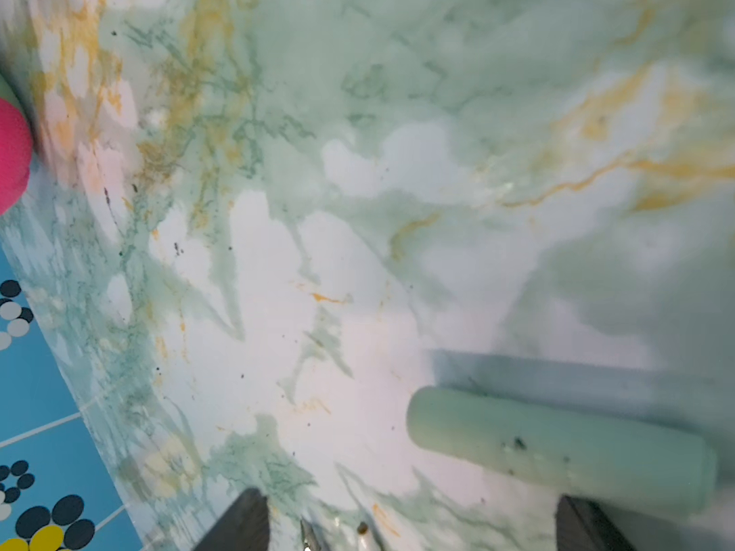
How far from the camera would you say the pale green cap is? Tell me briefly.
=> 3 in or so.
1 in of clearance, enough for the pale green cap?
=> yes
